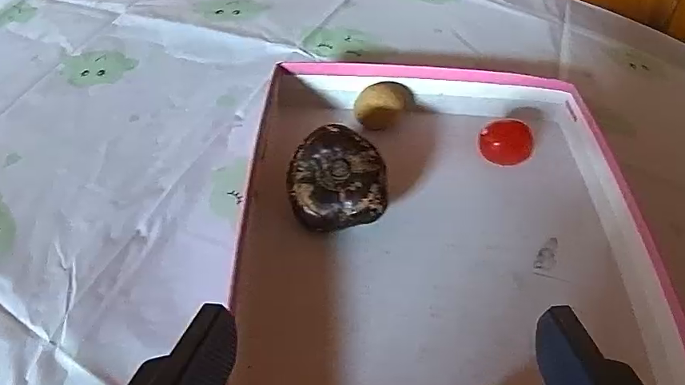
1. In this image, is the dark brown wrinkled fruit located at column 337, row 177 narrower than 0.1 m?
A: No
B: Yes
B
2. Say how far the pink-rimmed box located at column 386, row 343 is from the dark brown wrinkled fruit located at column 337, row 177.
A: 0.078 m
B: 0.359 m
C: 0.167 m
D: 0.773 m
A
3. How far is the pink-rimmed box from me, looking through this camera?
A: 0.199 m
B: 0.091 m
C: 0.019 m
D: 0.042 m
A
